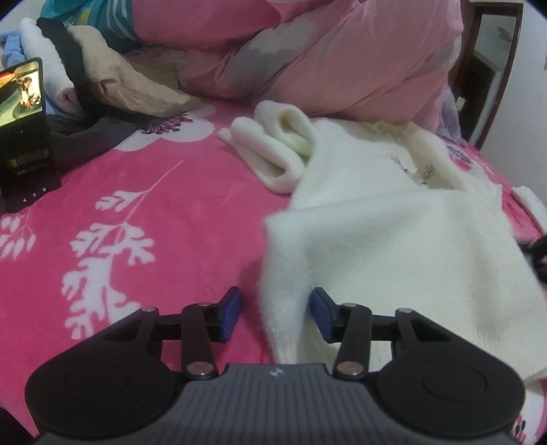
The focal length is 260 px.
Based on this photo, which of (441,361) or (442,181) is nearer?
(441,361)

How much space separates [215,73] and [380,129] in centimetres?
35.3

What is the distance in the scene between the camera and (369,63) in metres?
0.343

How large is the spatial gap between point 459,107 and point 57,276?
3340 mm

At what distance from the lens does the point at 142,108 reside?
12.27 inches

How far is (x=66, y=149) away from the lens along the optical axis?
208 millimetres

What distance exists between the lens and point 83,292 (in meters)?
0.133

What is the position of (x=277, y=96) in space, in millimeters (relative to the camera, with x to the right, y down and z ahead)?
(8, -255, 421)

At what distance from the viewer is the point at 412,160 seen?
0.431 metres

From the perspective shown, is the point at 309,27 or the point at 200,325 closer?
the point at 200,325

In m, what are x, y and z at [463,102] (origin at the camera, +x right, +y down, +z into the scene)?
(2.202, -1.547, 2.070)

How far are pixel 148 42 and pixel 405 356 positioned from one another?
0.642 meters

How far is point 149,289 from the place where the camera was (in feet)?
0.496

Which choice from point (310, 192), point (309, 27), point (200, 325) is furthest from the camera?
point (309, 27)

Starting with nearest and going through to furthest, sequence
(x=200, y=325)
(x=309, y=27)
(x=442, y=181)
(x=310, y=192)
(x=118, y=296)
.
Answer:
(x=200, y=325), (x=118, y=296), (x=310, y=192), (x=309, y=27), (x=442, y=181)

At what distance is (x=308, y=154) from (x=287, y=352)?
207 mm

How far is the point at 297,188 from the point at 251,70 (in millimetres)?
287

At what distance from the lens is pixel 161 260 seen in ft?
0.559

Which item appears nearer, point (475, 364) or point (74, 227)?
point (475, 364)

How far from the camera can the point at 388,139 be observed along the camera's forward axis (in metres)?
0.457

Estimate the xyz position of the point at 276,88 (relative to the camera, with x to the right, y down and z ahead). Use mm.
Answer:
(6, -263, 406)

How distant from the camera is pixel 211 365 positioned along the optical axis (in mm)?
63

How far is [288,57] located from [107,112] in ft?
0.963
